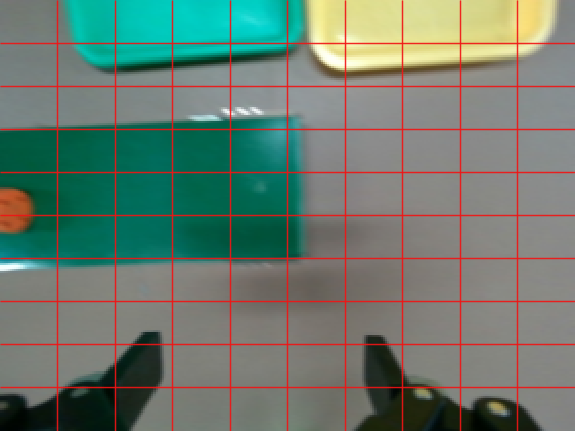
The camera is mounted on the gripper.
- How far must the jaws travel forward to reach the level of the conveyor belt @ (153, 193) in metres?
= 0.211
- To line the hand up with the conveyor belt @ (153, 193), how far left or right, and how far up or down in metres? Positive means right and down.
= [-0.131, -0.061]
